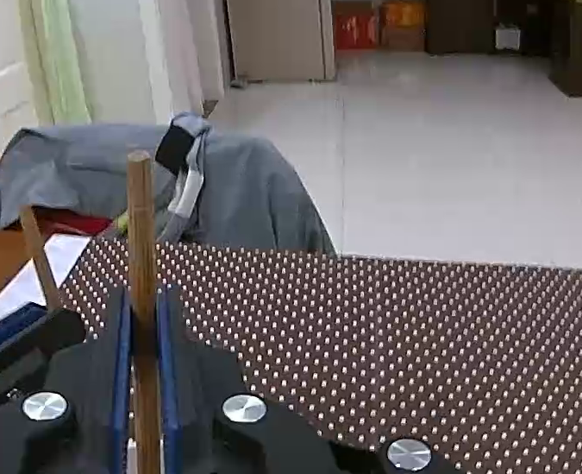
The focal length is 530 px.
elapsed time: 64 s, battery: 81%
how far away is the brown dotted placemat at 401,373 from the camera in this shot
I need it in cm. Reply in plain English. The brown dotted placemat at 401,373 has a depth from the camera of 44cm.
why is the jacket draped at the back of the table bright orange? it isn't orange, the draped jacket is grey.
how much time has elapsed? 64 s
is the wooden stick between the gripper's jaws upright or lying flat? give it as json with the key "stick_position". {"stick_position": "upright"}
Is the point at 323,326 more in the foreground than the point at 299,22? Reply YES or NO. YES
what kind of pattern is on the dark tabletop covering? small light dots
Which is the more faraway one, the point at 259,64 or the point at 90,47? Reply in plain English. Of the point at 259,64 and the point at 90,47, the more remote from the camera is the point at 259,64.
